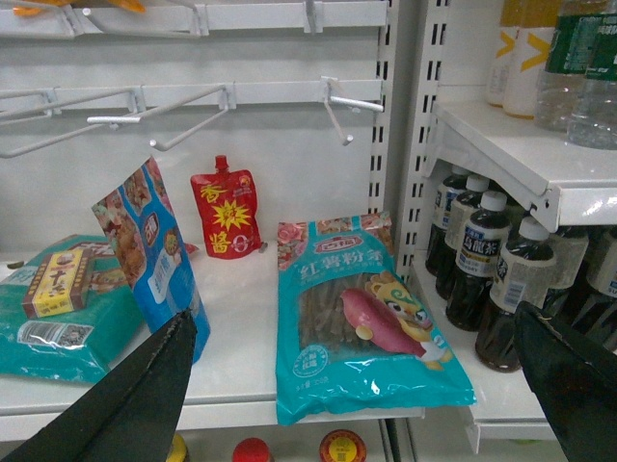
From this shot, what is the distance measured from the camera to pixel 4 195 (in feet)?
2.138

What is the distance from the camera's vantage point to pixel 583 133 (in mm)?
385

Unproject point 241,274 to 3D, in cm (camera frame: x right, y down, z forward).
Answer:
(-12.1, 5.7, 62.9)

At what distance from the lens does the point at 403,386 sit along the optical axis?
393 millimetres

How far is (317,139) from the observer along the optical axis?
636 millimetres

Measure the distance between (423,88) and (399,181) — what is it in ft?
0.562

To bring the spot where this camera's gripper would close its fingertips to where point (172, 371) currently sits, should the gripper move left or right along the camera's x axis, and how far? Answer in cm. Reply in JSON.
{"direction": "left", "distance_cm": 4.0}

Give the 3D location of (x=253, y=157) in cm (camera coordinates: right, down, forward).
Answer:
(-10.5, -13.7, 64.3)

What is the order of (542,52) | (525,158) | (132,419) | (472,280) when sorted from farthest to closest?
(472,280), (542,52), (525,158), (132,419)

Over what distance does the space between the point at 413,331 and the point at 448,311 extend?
6.83 inches

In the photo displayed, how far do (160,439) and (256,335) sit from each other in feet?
1.429

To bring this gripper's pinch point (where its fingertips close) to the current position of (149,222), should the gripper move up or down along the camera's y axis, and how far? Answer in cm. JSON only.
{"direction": "up", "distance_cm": 4.0}

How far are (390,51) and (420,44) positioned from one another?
0.045m

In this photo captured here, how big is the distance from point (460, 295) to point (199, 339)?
371 mm

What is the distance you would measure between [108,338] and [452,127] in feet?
1.682

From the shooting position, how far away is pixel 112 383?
7.2 centimetres

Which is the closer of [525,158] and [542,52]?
[525,158]

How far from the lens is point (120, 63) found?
0.549 meters

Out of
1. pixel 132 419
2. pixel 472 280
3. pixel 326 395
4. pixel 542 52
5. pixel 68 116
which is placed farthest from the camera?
pixel 68 116

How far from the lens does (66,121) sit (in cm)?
59.4

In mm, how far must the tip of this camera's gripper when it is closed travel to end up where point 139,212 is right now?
352

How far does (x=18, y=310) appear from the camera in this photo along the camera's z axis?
1.487 ft

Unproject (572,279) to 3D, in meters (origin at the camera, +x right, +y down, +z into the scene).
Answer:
(0.335, 0.053, 0.502)

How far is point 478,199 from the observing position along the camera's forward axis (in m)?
0.556

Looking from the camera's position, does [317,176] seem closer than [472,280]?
No

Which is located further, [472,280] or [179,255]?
[472,280]

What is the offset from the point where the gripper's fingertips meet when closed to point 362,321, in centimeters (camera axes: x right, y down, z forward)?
(4.6, 7.5, 35.5)
